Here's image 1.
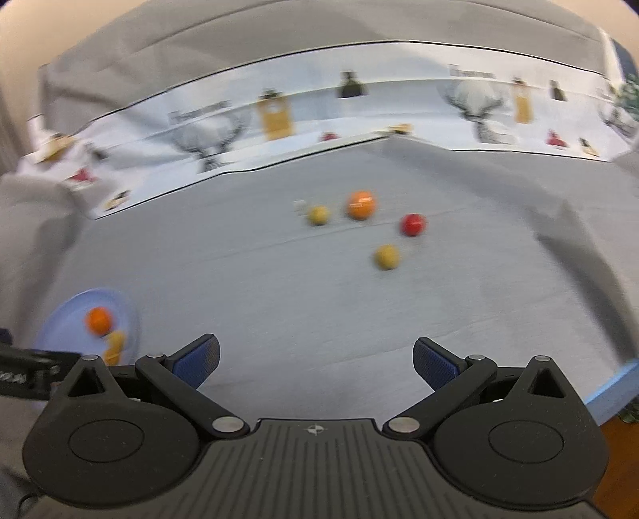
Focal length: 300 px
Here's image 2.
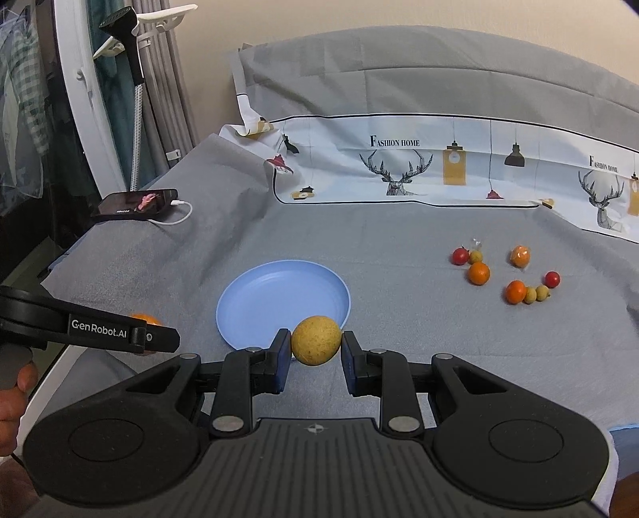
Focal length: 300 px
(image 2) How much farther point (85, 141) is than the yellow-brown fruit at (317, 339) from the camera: 0.689 metres.
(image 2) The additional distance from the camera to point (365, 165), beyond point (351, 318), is 0.316 metres.
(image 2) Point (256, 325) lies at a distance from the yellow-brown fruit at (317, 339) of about 0.309 metres.
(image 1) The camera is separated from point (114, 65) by 0.432 metres.
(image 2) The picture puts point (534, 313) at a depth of 0.383 metres.
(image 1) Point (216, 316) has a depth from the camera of 0.327 metres.
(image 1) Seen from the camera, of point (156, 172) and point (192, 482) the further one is point (156, 172).
